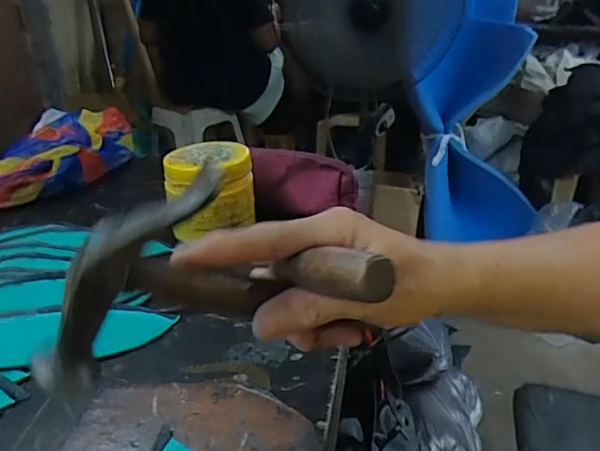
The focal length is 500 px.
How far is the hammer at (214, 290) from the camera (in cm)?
22.6
